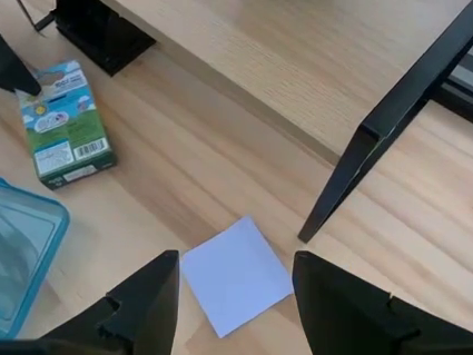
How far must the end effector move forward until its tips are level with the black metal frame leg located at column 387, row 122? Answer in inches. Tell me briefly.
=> 2.9 in.
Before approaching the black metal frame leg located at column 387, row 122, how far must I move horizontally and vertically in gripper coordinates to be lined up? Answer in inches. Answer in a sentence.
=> You'd move 2.9 in right and 1.3 in up.
